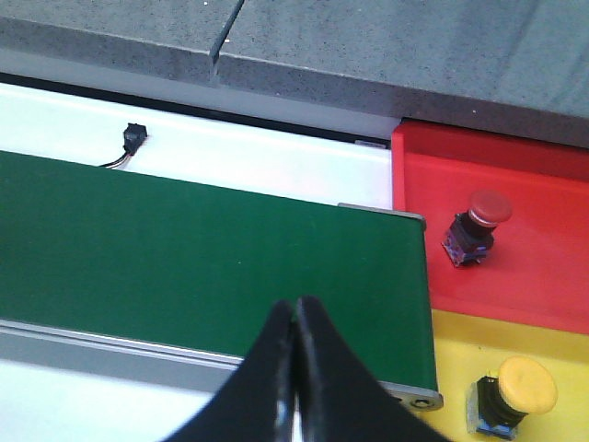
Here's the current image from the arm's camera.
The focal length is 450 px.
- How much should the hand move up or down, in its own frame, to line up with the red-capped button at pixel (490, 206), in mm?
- Shift 62 mm down.
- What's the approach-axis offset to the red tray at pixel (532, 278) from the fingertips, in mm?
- 282 mm.
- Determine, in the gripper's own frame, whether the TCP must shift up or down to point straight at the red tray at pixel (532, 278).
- To aim directly at the red tray at pixel (532, 278), the end effector must shift, in its own frame, down.
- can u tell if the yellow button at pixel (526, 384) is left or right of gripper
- Going by the photo, right.
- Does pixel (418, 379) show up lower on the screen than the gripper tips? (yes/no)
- Yes.
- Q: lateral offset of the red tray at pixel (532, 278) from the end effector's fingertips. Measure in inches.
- My estimate is 9.0 in to the right.
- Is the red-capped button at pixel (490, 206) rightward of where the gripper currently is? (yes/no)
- Yes
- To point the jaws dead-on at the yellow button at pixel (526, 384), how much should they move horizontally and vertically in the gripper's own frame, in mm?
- It's 148 mm to the right and 135 mm down in the gripper's frame.
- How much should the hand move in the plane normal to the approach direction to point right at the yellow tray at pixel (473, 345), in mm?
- In the gripper's own frame, pointing the fingers straight at the yellow tray at pixel (473, 345) calls for a shift of 150 mm to the right and 168 mm down.
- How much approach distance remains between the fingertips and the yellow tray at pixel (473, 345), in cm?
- I'd say 21.6 cm.
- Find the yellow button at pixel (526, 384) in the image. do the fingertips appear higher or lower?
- The fingertips are higher in the image.
